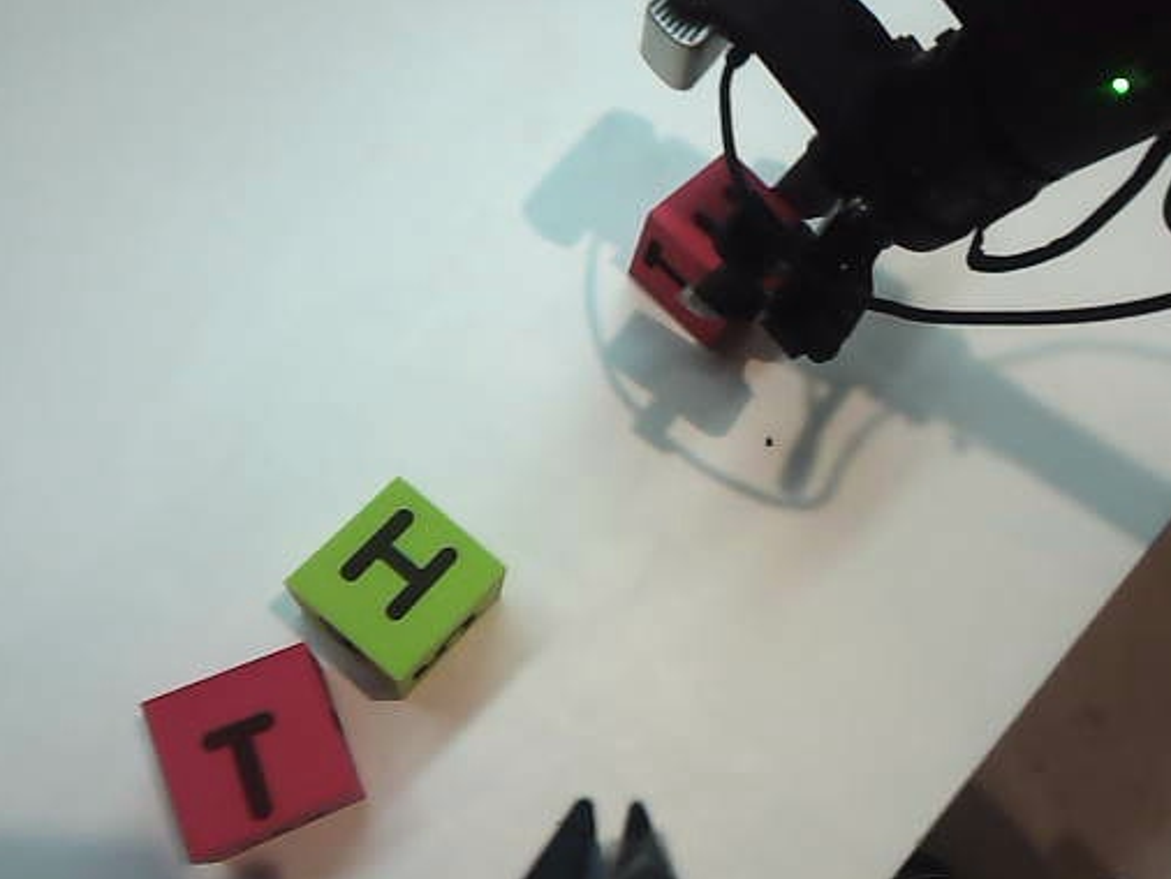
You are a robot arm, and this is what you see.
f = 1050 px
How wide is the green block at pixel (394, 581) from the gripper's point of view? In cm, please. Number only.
5.4

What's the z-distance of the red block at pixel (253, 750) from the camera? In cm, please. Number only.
32.5

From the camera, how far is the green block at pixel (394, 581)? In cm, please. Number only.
35.4

